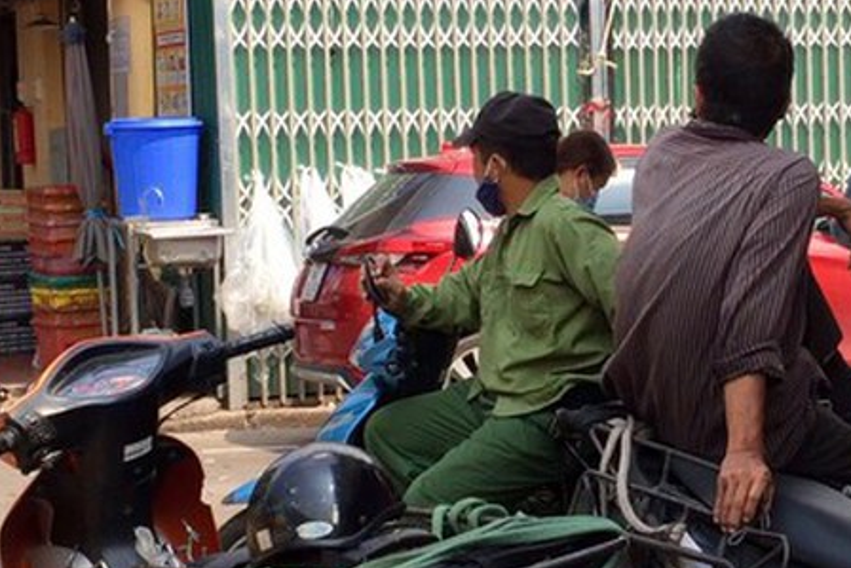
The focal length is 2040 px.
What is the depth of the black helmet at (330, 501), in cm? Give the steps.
Edge pixels: (242, 512), (400, 511)
Real size ≈ 30.1 cm
Size in pixels = √((400 - 242)² + (512 - 511)²) = 158 px
Distance = focal length × real size / size in pixels = 2040 × 30.1 / 158 = 388.6 cm
